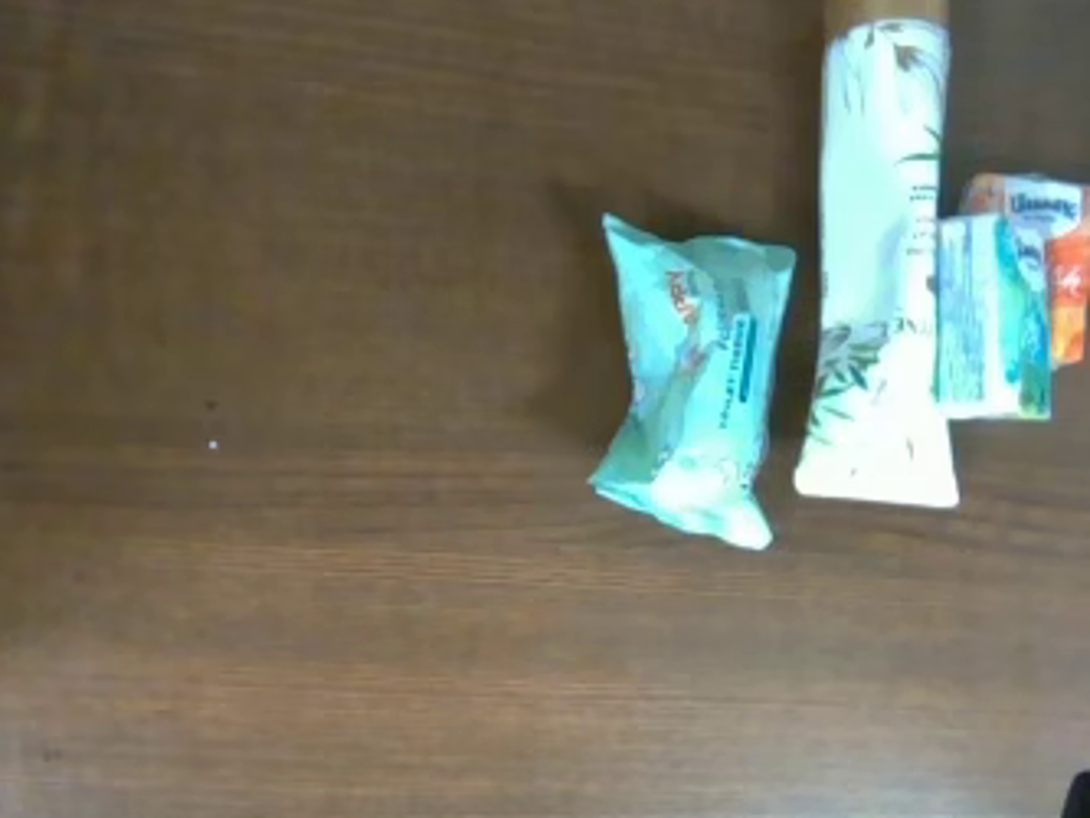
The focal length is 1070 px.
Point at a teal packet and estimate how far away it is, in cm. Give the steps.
Pixel: (705, 286)
Edges: (676, 525), (700, 238)
Apparent size = sqrt((700 - 676)**2 + (525 - 238)**2) = 288 px
Actual size ~ 11.2 cm
Distance = focal length * actual size / apparent size = 1070 * 11.2 / 288 = 41.6 cm
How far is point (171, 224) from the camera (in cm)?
40.9
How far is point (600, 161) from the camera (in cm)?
43.5
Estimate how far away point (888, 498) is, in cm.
41.4
